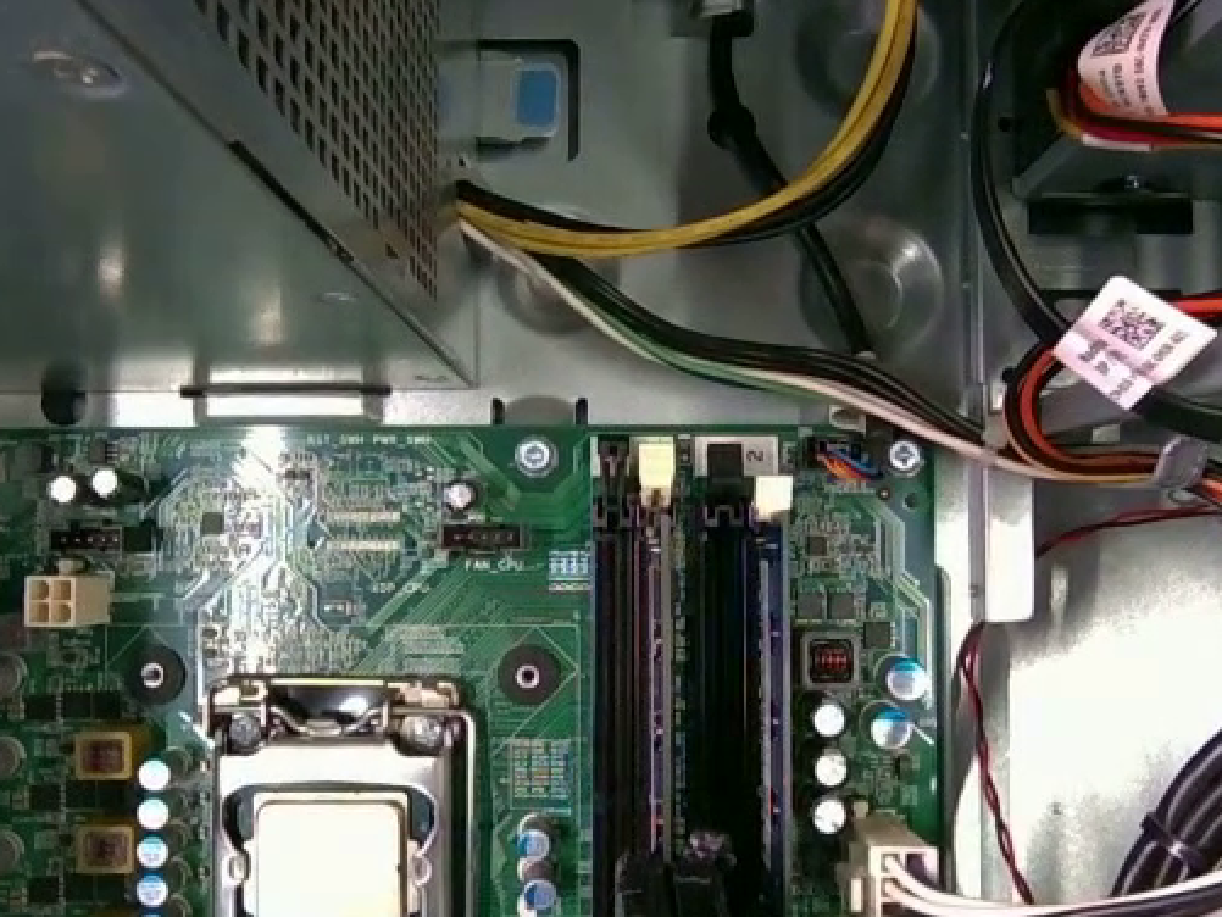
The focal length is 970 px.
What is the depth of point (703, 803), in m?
0.18
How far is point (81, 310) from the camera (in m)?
0.13
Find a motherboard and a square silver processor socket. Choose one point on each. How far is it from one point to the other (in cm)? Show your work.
Motherboard: at (230, 727), depth: about 19.0 cm
Square silver processor socket: at (328, 893), depth: about 18.5 cm
Offset across the image: about 3.7 cm
Depth offset = 19.0 - 18.5 = 0.5 cm
Distance = sqrt(offset across the image^2 + depth offset^2) = sqrt(3.7^2 + 0.5^2) = 3.7 cm
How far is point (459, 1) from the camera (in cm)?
18.1
